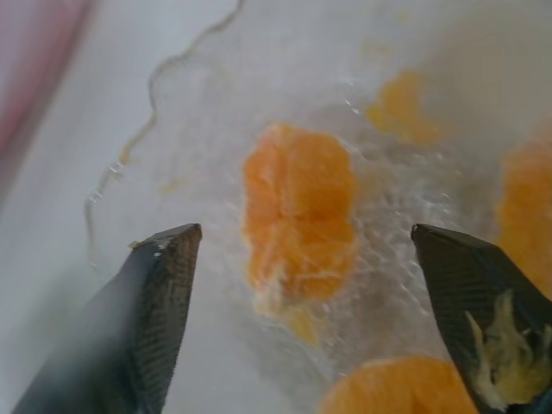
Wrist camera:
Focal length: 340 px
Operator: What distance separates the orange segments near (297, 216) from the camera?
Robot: 11.0 cm
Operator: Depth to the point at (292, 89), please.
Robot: 15.0 cm
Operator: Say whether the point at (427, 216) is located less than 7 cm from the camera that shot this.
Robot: no
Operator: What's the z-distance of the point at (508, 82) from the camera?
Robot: 11.3 cm
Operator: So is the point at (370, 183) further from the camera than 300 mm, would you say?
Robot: no
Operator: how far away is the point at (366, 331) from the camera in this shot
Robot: 11.4 cm
